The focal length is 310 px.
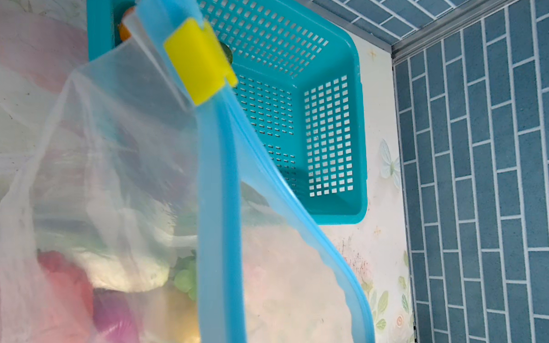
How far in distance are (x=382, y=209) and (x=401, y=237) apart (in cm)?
9.7

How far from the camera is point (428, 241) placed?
748 mm

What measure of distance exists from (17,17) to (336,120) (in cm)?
38.0

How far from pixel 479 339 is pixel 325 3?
29.53 inches

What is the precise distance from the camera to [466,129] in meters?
0.708

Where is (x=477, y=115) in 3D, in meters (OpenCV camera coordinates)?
(0.446, -0.107, 0.694)

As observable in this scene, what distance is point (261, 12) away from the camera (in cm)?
41.6

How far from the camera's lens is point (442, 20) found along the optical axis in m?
0.744

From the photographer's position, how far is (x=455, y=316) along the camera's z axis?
68.0 centimetres

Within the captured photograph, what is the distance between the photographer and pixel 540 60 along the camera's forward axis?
0.620 metres

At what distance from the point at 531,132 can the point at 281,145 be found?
50.6cm

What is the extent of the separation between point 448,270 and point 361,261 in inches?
10.60

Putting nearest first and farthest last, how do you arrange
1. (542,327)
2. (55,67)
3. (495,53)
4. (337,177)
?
(55,67), (337,177), (542,327), (495,53)

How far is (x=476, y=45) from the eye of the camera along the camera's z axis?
70.9cm

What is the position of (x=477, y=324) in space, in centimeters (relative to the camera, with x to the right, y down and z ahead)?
(46.8, 32.7, 64.2)

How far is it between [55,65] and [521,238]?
0.808 meters

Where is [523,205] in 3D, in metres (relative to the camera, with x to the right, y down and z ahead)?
(0.505, 0.068, 0.608)

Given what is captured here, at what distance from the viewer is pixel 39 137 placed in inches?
12.64

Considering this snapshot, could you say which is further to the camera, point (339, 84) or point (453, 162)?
point (453, 162)

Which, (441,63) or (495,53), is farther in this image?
(441,63)

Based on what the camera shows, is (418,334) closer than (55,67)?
No

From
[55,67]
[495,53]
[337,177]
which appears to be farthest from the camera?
[495,53]

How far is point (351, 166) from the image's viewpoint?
456 mm
